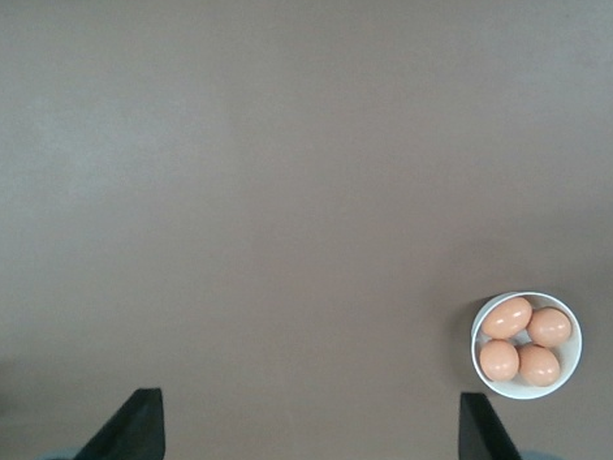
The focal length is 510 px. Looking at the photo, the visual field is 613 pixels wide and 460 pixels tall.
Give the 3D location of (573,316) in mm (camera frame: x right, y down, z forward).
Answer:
(284, 92, 514)

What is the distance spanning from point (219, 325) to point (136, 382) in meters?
0.121

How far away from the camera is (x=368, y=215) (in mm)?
558

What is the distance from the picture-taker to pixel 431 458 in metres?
0.595

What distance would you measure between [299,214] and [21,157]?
31.2cm

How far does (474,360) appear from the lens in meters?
0.534

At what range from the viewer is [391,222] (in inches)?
21.95

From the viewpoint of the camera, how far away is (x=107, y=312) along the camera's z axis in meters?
0.595

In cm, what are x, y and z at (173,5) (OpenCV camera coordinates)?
(-14.0, -23.7, 53.9)

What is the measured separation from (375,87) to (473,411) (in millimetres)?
455

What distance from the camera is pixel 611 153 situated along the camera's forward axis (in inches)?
20.82

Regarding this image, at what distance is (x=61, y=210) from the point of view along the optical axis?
0.581m

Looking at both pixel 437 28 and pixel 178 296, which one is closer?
pixel 437 28

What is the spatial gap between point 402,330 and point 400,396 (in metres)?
0.081

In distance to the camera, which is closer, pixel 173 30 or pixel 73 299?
pixel 173 30

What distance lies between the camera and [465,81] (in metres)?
0.529

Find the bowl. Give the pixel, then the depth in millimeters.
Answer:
(529, 345), 535 millimeters

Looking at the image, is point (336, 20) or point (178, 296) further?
point (178, 296)
